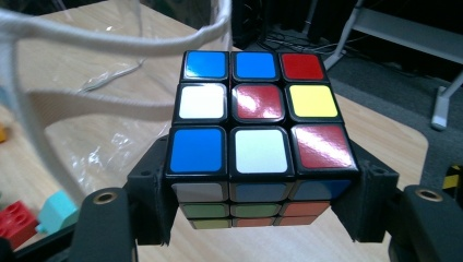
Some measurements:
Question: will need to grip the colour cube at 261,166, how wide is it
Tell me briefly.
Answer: The colour cube at 261,166 measures 5.6 centimeters across.

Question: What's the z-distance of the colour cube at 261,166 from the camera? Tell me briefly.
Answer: In this image, the depth of the colour cube at 261,166 is roughly 6.9 centimeters.

